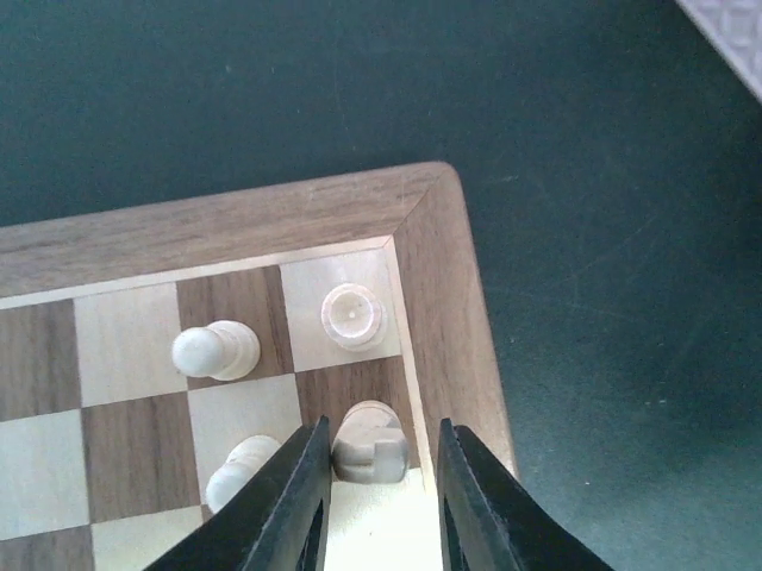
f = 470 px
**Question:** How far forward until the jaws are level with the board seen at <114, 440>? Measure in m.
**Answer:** 0.022 meters

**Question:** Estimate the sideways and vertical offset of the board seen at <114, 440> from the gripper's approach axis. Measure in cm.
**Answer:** Left 7.4 centimeters, down 2.0 centimeters

